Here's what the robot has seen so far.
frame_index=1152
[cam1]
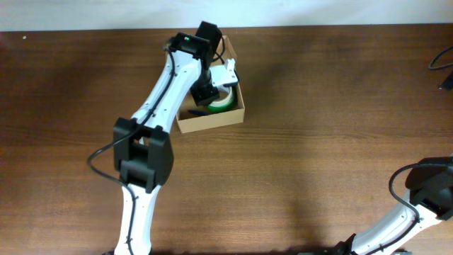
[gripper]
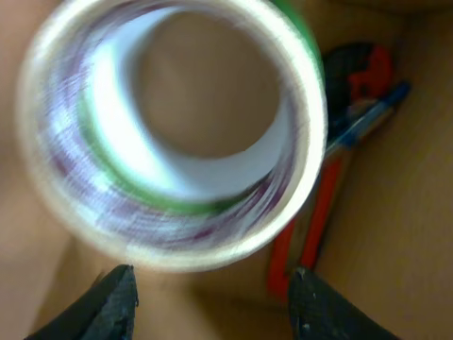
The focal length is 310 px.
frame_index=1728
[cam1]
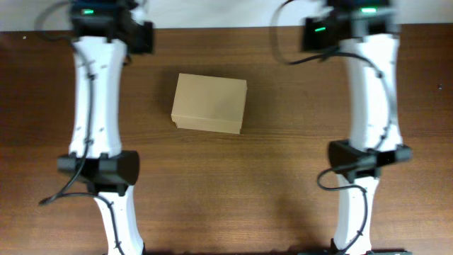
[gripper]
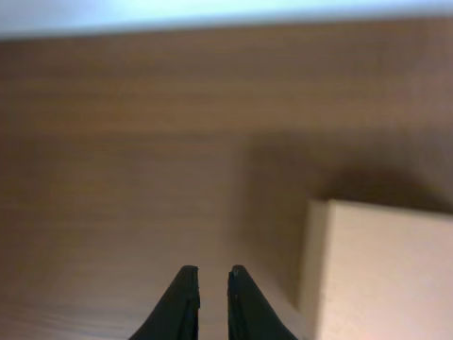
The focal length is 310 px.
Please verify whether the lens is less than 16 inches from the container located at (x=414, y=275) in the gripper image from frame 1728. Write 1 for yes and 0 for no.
1
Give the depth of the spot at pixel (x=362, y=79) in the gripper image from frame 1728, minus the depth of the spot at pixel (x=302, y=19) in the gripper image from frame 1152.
9.7 inches
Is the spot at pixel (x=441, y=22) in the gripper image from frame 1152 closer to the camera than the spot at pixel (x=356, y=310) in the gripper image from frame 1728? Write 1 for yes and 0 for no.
1
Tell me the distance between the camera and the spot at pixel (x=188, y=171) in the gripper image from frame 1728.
~15.6 inches
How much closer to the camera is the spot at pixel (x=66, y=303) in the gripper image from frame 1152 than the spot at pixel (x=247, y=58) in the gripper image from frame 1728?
7.3 inches
